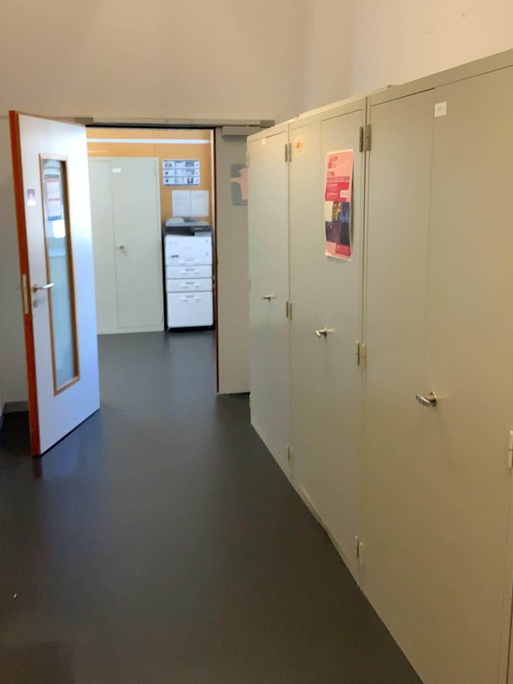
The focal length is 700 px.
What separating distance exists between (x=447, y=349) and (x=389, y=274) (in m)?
0.45

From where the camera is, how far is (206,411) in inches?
197

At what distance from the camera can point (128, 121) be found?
4751 mm

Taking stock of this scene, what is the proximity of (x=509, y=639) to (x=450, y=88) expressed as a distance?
142 cm

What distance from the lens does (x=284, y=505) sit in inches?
139

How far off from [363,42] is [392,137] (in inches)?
97.5

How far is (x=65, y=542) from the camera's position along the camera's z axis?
3.18 metres

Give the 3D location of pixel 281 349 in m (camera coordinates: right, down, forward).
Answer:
(0.14, 0.04, 3.99)

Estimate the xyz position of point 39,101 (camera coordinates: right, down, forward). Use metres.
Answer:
(-1.47, -1.63, 4.64)

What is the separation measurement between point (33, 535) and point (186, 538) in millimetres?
707

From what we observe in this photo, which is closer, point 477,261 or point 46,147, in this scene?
point 477,261

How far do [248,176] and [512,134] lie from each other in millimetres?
2760

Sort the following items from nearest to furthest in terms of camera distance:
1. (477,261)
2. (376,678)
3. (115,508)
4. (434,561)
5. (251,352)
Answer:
(477,261)
(434,561)
(376,678)
(115,508)
(251,352)

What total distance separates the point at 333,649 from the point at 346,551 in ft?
1.87

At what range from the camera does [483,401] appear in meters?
1.83

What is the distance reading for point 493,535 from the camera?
182cm

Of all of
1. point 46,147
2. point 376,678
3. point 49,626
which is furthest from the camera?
point 46,147

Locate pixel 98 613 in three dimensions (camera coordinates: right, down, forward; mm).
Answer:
(-593, 1018, 2671)

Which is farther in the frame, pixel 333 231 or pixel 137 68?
pixel 137 68

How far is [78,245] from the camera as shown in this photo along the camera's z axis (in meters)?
4.57

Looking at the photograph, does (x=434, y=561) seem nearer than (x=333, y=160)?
Yes

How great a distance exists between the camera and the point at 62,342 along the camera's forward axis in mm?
4556

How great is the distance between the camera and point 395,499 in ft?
8.02
